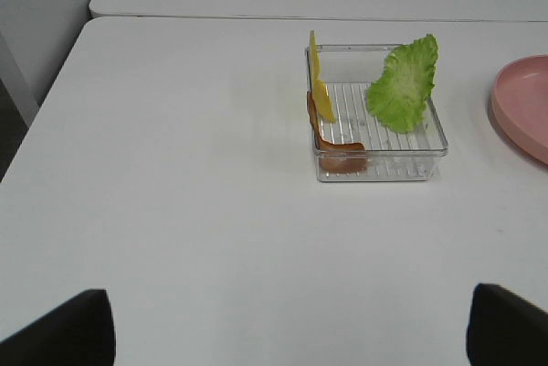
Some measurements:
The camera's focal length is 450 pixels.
1. Distance of the lettuce from the gripper fingertips?
44.1 cm
